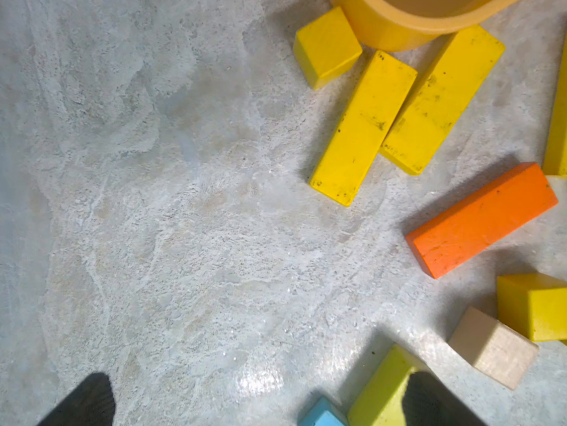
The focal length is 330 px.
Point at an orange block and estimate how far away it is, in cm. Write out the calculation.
Location: (514, 199)
Opposite edges: (417, 259), (546, 178)
Span in pixels = √((546 − 417)² + (259 − 178)²) = 152 px
Real span ≈ 9.2 cm
Depth = focal length × real span ÷ span in pixels = 330 × 9.2 ÷ 152 = 20.0 cm
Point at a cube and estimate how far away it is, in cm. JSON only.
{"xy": [540, 303], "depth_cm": 19.5}
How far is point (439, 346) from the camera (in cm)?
22.6
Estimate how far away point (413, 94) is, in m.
0.21
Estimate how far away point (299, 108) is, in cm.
22.3
